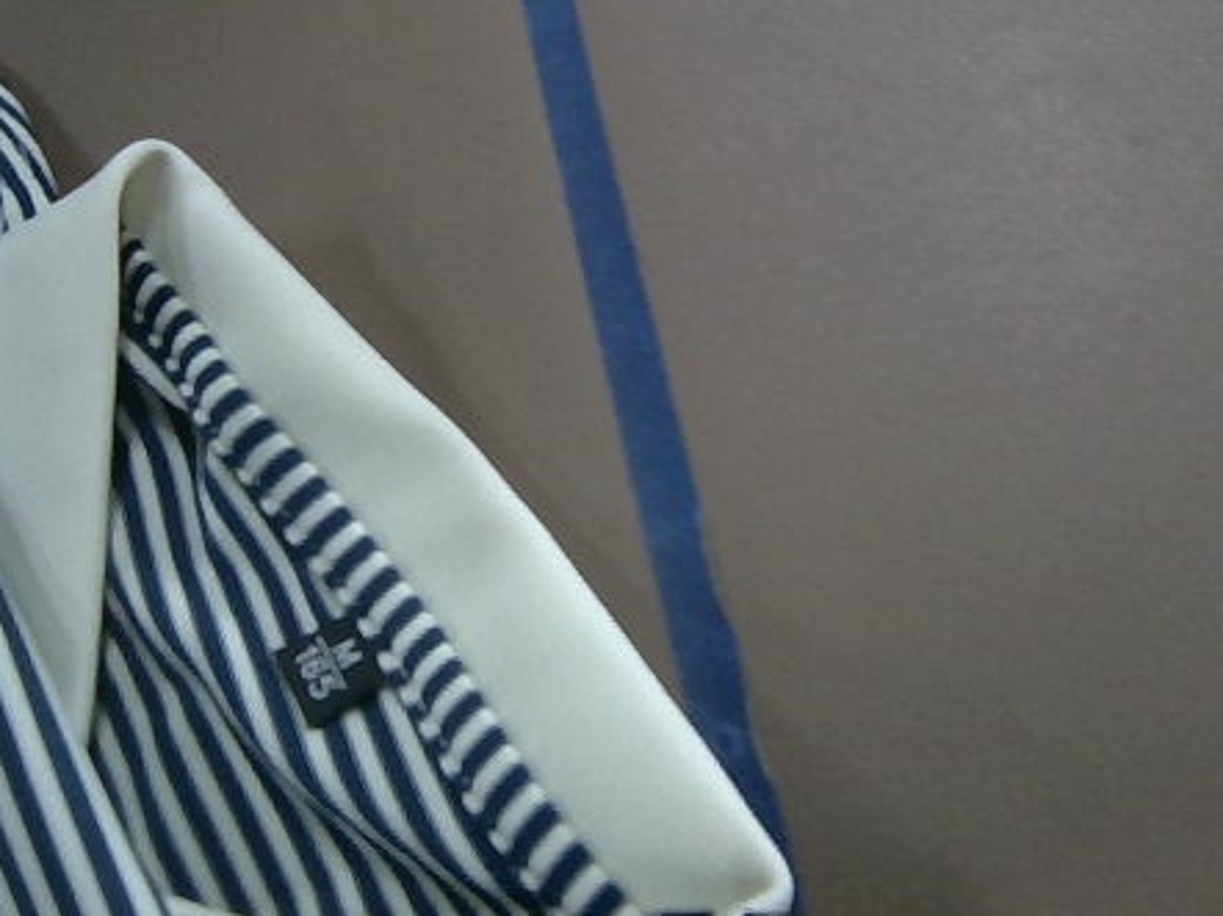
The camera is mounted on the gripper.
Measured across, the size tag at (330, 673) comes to 13 mm.
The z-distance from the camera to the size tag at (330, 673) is 185 mm.
